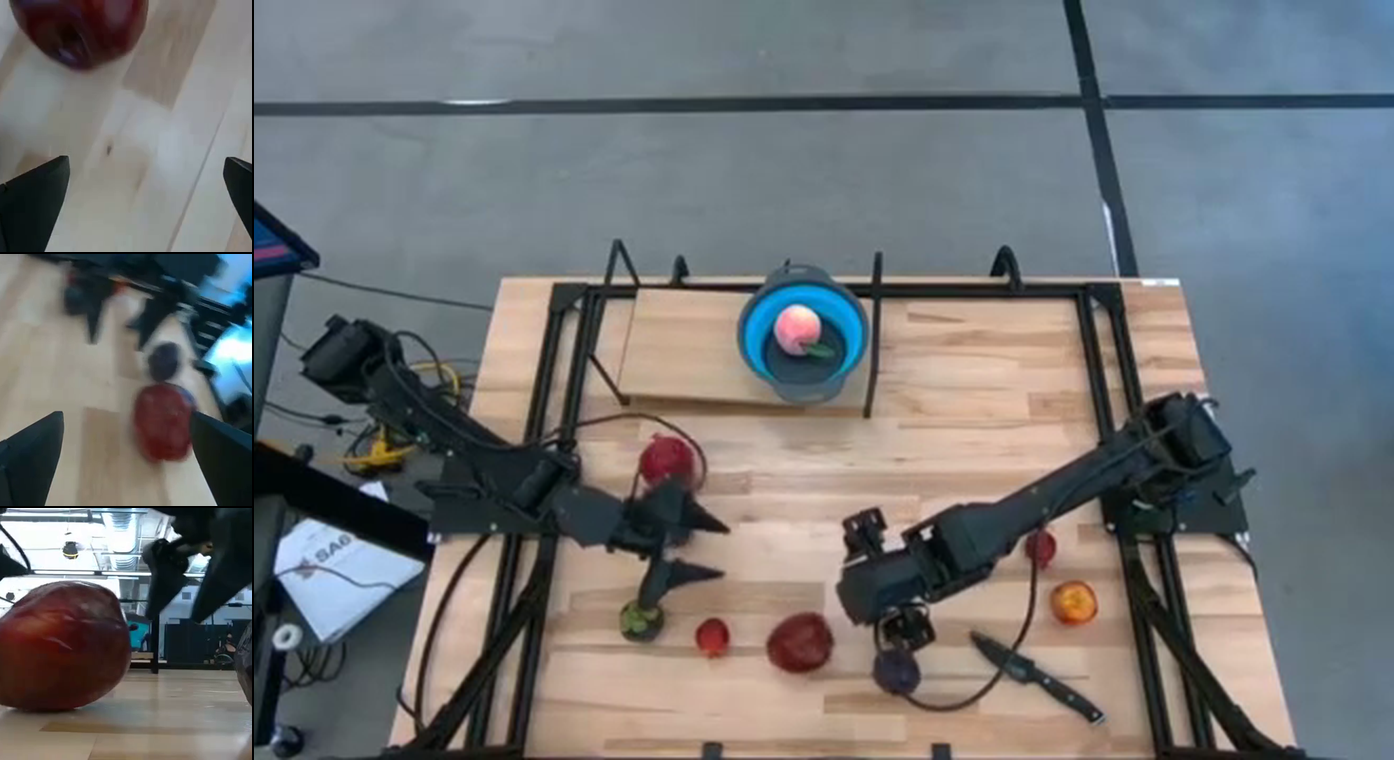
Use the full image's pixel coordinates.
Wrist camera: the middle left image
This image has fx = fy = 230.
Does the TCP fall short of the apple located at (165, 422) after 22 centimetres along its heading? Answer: no
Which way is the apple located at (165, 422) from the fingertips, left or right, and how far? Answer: right: 5.0 centimetres
